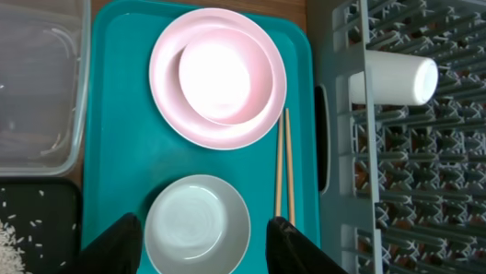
Prompt: left shift needed to align gripper with the pink bowl at (225,66)? (yes/no)
Response: no

Prompt: State the distance between the gripper fingertips and the pale-pink plate at (211,135). Answer in inches. Roughly is fine.
Response: approx. 11 in

